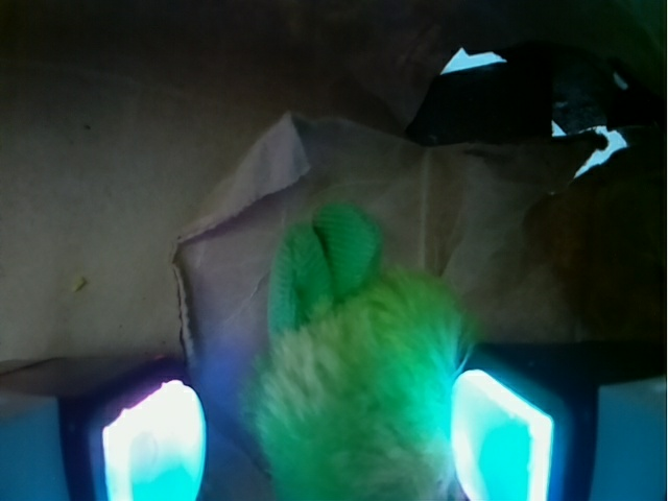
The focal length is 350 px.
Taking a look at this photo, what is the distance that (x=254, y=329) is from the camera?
7.3 cm

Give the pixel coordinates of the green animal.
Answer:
[355,386]

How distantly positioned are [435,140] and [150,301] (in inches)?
2.88

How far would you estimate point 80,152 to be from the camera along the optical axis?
6.5 centimetres

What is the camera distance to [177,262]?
7.0cm

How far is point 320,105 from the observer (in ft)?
0.261

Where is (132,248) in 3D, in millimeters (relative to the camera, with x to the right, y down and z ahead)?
(-37, -1, 67)

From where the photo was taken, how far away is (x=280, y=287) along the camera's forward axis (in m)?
0.074

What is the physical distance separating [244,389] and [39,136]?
0.065 metres

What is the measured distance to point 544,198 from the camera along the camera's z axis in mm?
73

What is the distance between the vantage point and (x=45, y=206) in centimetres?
6.2

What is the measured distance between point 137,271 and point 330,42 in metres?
0.064

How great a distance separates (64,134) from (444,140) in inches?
3.23

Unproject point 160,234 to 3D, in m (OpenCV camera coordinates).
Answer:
(-0.032, -0.004, 0.069)

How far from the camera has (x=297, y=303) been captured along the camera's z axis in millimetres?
74
